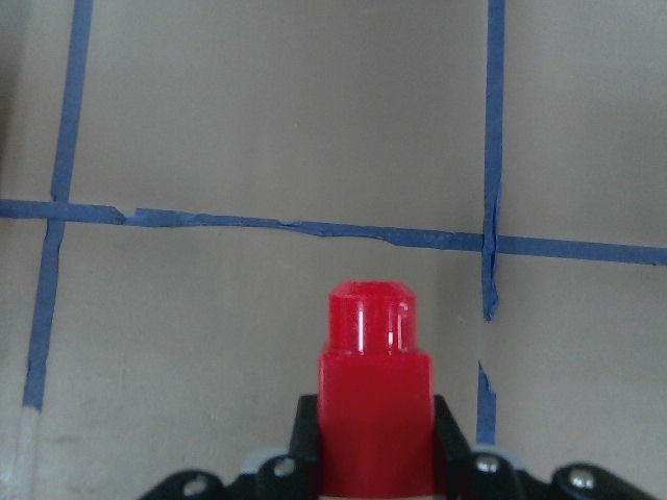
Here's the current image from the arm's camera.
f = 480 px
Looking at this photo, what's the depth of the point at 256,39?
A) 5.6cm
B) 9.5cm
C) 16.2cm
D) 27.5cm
D
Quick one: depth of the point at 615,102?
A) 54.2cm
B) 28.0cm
B
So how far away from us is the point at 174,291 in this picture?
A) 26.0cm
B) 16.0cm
A
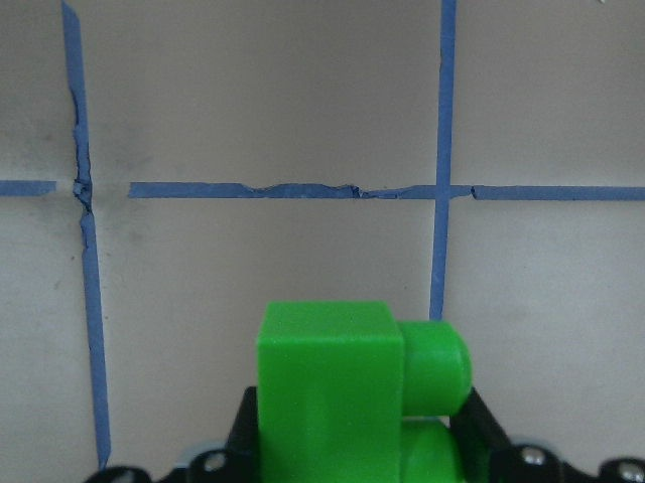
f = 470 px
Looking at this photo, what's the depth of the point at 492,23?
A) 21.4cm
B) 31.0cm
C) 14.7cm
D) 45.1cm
B
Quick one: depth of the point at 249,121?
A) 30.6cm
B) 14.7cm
A
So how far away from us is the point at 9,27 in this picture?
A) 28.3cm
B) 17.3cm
A
